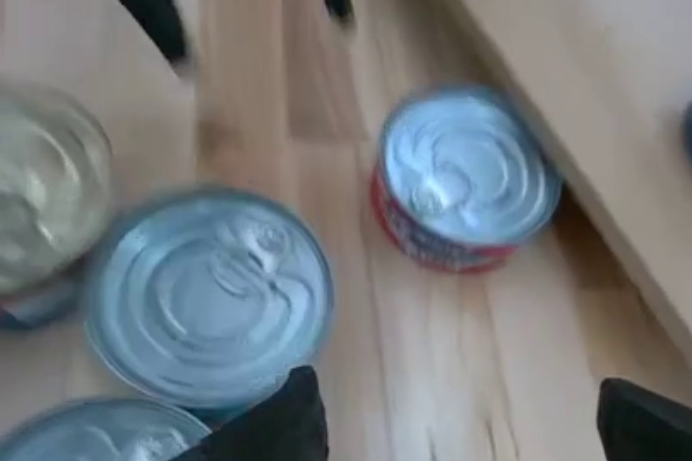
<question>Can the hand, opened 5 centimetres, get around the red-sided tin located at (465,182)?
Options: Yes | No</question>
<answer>No</answer>
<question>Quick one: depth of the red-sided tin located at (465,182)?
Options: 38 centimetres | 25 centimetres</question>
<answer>25 centimetres</answer>
